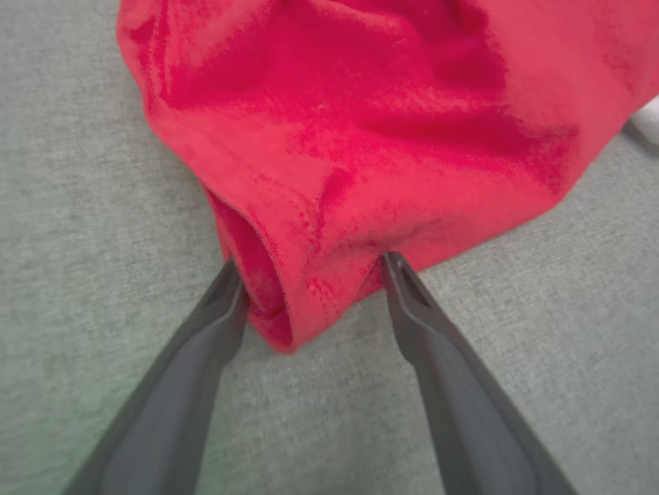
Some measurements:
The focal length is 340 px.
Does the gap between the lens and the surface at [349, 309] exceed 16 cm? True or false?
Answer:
false
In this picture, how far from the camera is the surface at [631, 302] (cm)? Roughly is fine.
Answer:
about 13 cm
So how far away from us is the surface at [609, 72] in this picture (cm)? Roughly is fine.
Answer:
about 13 cm
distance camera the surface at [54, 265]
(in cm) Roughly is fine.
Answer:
about 9 cm
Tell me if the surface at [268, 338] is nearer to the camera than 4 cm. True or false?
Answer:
false
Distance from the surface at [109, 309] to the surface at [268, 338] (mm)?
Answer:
about 43 mm
